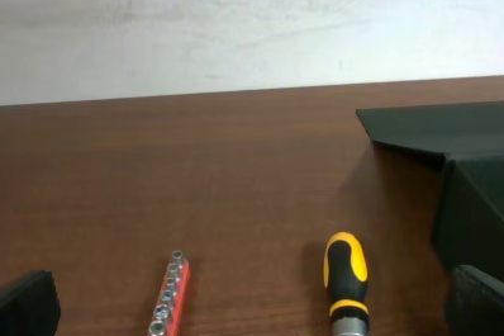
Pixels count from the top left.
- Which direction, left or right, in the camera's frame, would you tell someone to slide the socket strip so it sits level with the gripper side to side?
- Right.
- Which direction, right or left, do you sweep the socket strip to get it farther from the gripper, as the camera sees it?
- Left.
